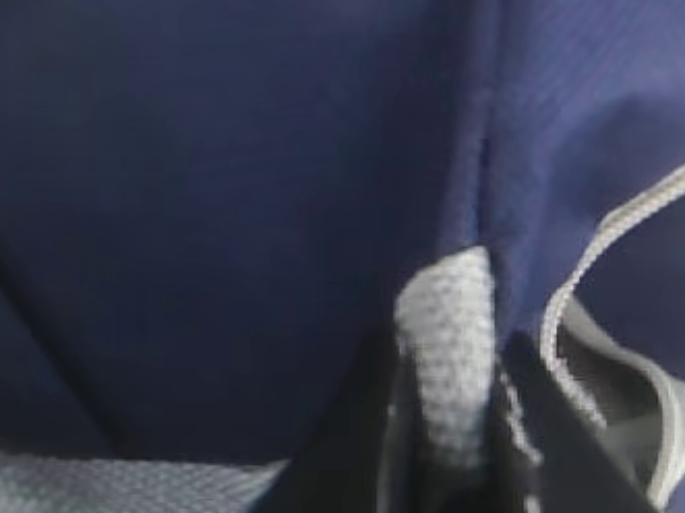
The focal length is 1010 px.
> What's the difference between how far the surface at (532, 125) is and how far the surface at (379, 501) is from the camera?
0.021 m
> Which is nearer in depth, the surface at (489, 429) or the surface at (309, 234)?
The surface at (489, 429)
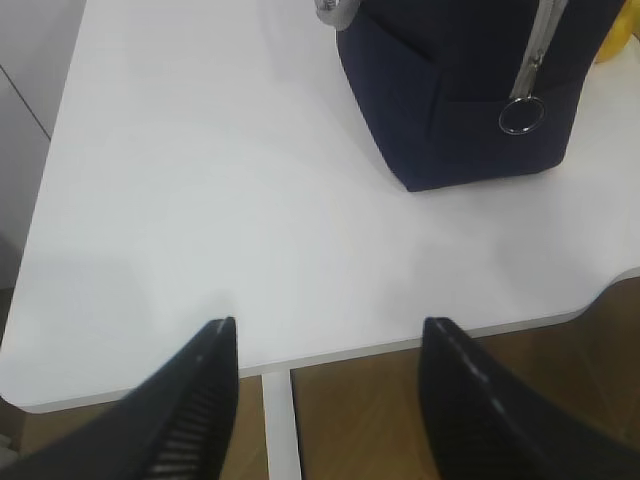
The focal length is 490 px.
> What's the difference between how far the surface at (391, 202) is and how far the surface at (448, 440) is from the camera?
0.365 m
